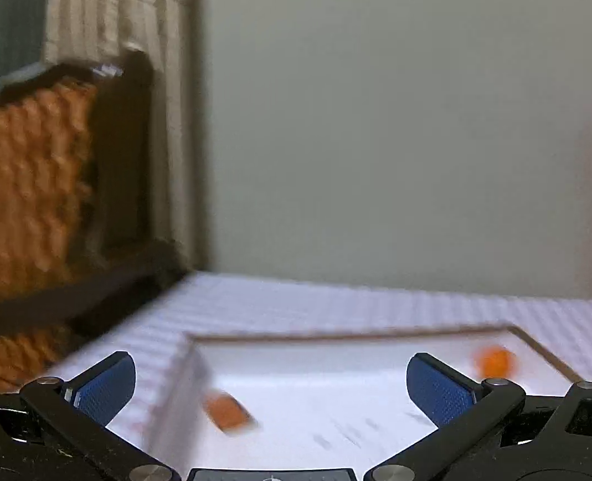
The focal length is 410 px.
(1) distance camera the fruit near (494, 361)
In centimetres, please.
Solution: That's 34.4 centimeters.
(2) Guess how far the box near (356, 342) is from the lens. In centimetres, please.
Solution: That's 37.3 centimeters.
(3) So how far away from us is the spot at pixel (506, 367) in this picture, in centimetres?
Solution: Maybe 34.2 centimeters.
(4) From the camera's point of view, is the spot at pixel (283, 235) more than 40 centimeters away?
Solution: yes
